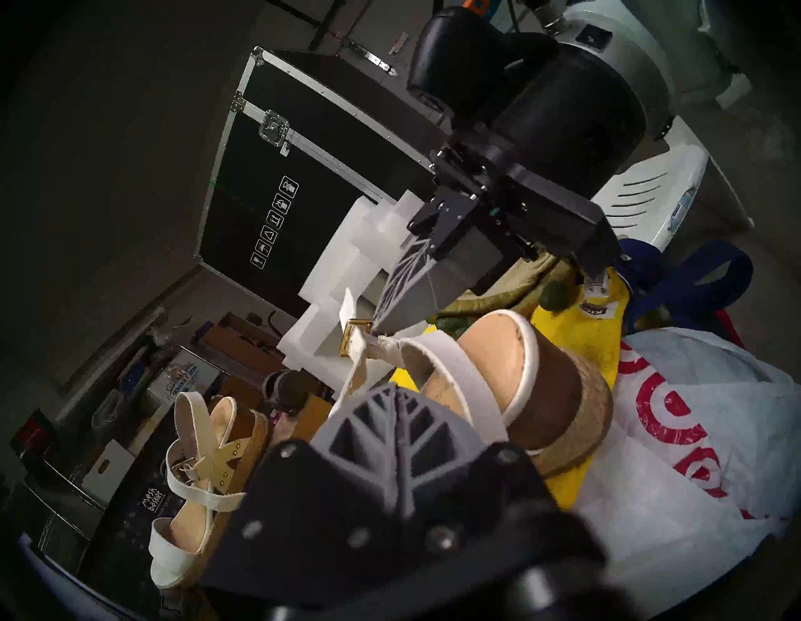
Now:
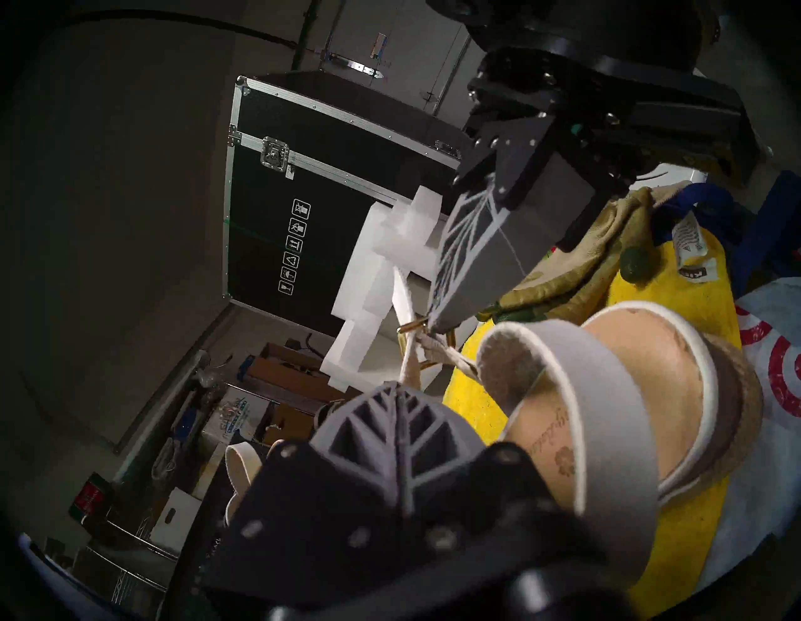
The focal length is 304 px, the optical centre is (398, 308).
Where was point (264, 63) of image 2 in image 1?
[285, 34]
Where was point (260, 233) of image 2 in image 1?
[243, 202]
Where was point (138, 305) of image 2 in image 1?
[106, 250]
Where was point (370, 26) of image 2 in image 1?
[396, 23]
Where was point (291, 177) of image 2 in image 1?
[285, 154]
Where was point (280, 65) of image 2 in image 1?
[299, 42]
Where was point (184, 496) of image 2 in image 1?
[119, 449]
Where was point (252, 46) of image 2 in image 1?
[276, 16]
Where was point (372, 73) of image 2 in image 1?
[387, 69]
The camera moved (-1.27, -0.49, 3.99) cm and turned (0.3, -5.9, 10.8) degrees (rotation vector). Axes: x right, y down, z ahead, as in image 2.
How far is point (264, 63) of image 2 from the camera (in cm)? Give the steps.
Match in image 1: (285, 34)
Lens distortion: too large to triangulate
Depth by eye ≈ 232.8 cm
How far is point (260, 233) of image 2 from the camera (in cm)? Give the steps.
Match in image 1: (243, 202)
Lens distortion: small
Without the rotation = (243, 202) rotated by (-0.3, 5.9, -10.8) degrees = (265, 235)
Parallax in x = 265 - 260 = 5 px, too small to triangulate
Depth by eye ≈ 126.6 cm
